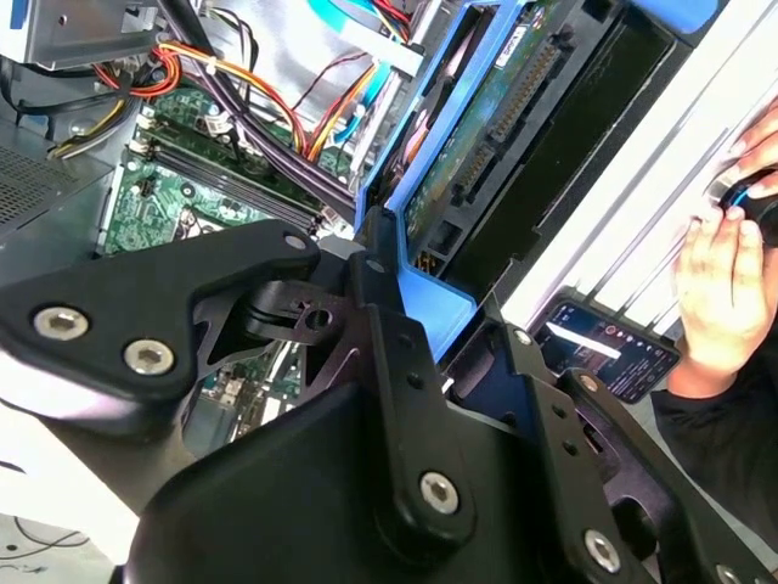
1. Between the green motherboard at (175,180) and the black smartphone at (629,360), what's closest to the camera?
the green motherboard
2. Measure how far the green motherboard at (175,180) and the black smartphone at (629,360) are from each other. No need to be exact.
approximately 46 cm
